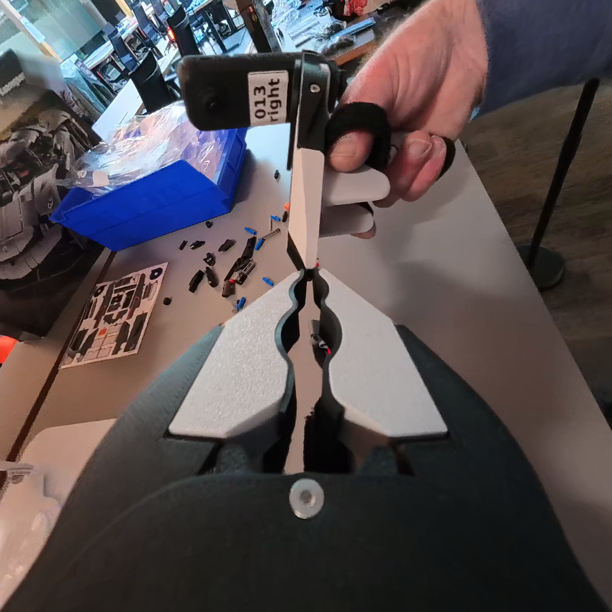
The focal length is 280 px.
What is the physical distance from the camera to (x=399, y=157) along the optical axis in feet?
0.62

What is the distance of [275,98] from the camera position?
217mm

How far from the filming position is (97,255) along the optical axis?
55.6 cm

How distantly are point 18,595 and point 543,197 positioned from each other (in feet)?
5.88

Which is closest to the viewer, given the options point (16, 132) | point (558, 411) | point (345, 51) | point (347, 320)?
point (347, 320)

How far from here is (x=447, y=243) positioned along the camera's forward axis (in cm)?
26.2

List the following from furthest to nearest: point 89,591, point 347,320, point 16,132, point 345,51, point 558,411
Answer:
point 345,51 → point 16,132 → point 558,411 → point 347,320 → point 89,591

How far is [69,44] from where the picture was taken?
488.1cm

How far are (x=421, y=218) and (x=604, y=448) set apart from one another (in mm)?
218

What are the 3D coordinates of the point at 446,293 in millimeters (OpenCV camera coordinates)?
(119, -11, 239)

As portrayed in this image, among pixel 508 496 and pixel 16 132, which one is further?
pixel 16 132

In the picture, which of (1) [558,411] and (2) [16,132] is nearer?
(1) [558,411]

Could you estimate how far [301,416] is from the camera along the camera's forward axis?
0.784 ft

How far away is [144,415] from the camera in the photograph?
6.8 centimetres

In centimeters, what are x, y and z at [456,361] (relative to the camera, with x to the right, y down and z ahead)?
(11.2, 4.1, 21.1)

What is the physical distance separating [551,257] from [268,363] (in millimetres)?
1462

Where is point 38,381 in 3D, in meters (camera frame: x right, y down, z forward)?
(-0.391, 0.110, 0.424)

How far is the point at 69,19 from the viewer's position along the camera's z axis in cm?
483.2

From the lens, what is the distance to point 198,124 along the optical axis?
215 mm

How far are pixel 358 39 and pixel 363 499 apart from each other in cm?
173.1

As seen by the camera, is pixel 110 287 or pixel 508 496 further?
pixel 110 287

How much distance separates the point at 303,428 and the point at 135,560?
0.20 metres

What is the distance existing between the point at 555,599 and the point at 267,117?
0.913ft
